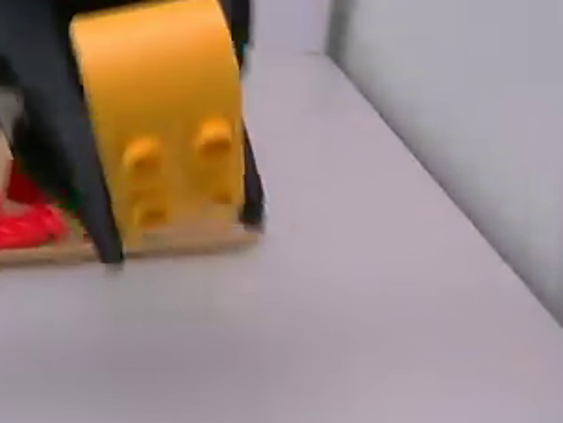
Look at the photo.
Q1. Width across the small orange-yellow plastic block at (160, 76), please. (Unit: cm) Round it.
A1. 3

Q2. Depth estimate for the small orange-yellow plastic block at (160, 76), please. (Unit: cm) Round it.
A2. 15

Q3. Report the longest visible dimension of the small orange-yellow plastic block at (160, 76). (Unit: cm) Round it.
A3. 5

